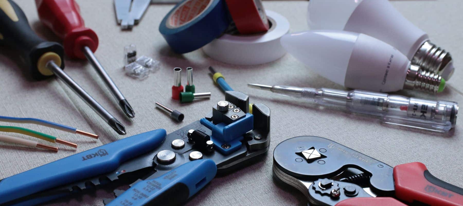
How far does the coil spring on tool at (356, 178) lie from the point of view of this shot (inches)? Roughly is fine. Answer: 13 in
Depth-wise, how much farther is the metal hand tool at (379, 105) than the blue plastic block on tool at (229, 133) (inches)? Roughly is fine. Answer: 2 in
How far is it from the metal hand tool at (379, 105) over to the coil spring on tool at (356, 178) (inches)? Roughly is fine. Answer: 3 in
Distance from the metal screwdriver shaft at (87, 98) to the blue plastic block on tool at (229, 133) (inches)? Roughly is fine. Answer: 4 in
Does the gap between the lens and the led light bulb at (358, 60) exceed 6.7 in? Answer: Yes
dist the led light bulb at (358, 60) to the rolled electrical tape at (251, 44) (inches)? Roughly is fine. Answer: 3 in
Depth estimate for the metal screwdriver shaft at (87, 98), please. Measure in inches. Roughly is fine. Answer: 16 in
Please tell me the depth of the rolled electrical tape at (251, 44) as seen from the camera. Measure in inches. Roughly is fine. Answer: 18 in
